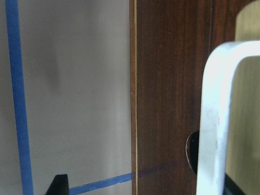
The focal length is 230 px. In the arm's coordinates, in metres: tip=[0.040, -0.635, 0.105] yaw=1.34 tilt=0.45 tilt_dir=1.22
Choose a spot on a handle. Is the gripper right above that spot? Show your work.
Handle: at (212, 123)
Where the gripper would land: (88, 132)
Offset right in the picture ~ 0.016 m
Offset up in the picture ~ 0.048 m
Picture right, in the arm's axes = (cos(yaw), sin(yaw)) = (cos(1.34), sin(1.34)) = (0.229, 0.973)
Picture up, in the arm's axes = (-sin(yaw), cos(yaw)) = (-0.973, 0.229)
Move = offset right * picture right + offset up * picture up = 0.016 * (0.229, 0.973) + 0.048 * (-0.973, 0.229) = (-0.043, 0.027) m
Goal = tip + move = (0.040, -0.635) + (-0.043, 0.027) = (-0.003, -0.608) m
Distance to move = sqrt((-0.043)**2 + 0.027**2) = 0.051 m
Lined up (within 0.02 m)? 0.051 >= 0.02, so no
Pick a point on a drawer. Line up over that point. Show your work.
Drawer: at (222, 17)
Where the gripper would land: (88, 132)
Offset right in the picture ~ 0.054 m
Offset up in the picture ~ 0.106 m
Picture right, in the arm's axes = (cos(yaw), sin(yaw)) = (cos(1.34), sin(1.34)) = (0.229, 0.973)
Picture up, in the arm's axes = (-sin(yaw), cos(yaw)) = (-0.973, 0.229)
Move = offset right * picture right + offset up * picture up = 0.054 * (0.229, 0.973) + 0.106 * (-0.973, 0.229) = (-0.091, 0.077) m
Goal = tip + move = (0.040, -0.635) + (-0.091, 0.077) = (-0.051, -0.558) m
Distance to move = sqrt((-0.091)**2 + 0.077**2) = 0.119 m
Already lined up (within 0.02 m)? 0.119 >= 0.02, so no
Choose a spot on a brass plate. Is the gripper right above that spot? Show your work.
Brass plate: at (255, 98)
Where the gripper would land: (88, 132)
Offset right in the picture ~ 0.046 m
Offset up in the picture ~ 0.059 m
Picture right, in the arm's axes = (cos(yaw), sin(yaw)) = (cos(1.34), sin(1.34)) = (0.229, 0.973)
Picture up, in the arm's axes = (-sin(yaw), cos(yaw)) = (-0.973, 0.229)
Move = offset right * picture right + offset up * picture up = 0.046 * (0.229, 0.973) + 0.059 * (-0.973, 0.229) = (-0.047, 0.058) m
Goal = tip + move = (0.040, -0.635) + (-0.047, 0.058) = (-0.007, -0.577) m
Distance to move = sqrt((-0.047)**2 + 0.058**2) = 0.075 m
Lined up (within 0.02 m)? 0.075 >= 0.02, so no
